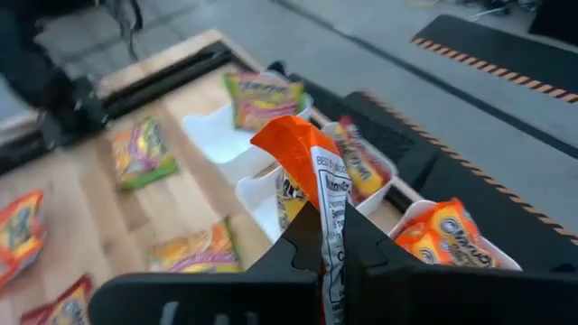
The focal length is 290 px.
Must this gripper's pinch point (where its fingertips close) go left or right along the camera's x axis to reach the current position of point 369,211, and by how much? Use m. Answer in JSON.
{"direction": "right", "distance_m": 0.105}

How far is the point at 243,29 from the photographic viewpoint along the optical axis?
2454 mm

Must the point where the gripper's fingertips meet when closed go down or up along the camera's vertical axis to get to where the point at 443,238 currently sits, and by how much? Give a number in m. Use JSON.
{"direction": "down", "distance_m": 0.065}

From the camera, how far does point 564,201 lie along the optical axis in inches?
50.55

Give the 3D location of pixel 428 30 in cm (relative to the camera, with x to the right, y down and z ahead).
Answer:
(101.0, -100.3, 217.4)

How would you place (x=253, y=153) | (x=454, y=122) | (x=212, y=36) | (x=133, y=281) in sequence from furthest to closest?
1. (x=454, y=122)
2. (x=212, y=36)
3. (x=253, y=153)
4. (x=133, y=281)

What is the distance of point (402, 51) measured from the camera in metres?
2.055

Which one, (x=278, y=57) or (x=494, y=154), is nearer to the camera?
(x=494, y=154)

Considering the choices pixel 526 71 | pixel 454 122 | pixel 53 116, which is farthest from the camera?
pixel 526 71

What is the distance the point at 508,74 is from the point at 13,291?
7.706ft

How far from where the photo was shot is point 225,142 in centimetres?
56.9

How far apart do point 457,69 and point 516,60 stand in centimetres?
38.6

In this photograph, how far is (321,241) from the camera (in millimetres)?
74

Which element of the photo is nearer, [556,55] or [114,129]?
[114,129]

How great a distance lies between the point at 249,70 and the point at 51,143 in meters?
0.433

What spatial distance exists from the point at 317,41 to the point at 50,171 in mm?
2028

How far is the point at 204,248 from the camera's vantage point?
0.417m

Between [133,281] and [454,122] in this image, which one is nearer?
[133,281]

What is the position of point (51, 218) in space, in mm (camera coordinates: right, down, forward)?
(-420, 95, 503)

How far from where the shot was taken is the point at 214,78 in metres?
0.698

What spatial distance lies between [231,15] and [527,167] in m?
2.480

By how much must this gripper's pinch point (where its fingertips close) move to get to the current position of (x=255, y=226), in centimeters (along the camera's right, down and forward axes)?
(-7.1, 7.9, 35.4)

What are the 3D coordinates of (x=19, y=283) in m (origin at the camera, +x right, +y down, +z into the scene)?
(-0.414, 0.179, 0.440)

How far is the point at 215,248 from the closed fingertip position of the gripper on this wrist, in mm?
344

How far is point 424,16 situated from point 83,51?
9.393 ft

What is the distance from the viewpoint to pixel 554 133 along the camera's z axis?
1.508 metres

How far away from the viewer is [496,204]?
900 mm
